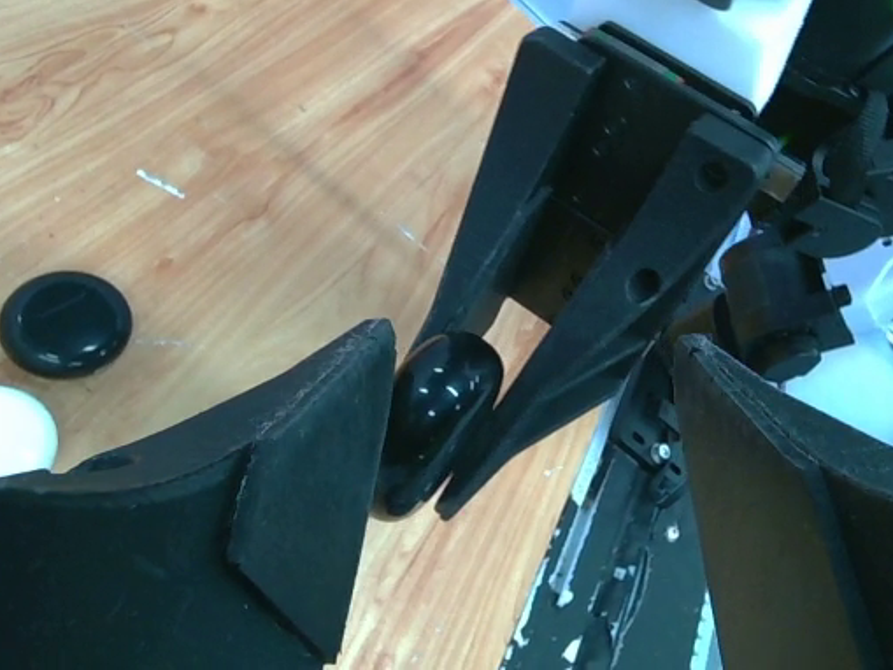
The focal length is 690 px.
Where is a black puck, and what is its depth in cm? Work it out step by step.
Location: (67, 320)
Endpoints: (65, 272), (65, 377)
Size in pixels = 377 - 272 = 105 px
True size ≈ 4.7 cm
Depth = focal length · true size / size in pixels = 690 · 4.7 / 105 = 30.9 cm
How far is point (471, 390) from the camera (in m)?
0.161
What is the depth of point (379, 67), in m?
0.498
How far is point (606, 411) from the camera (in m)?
0.468
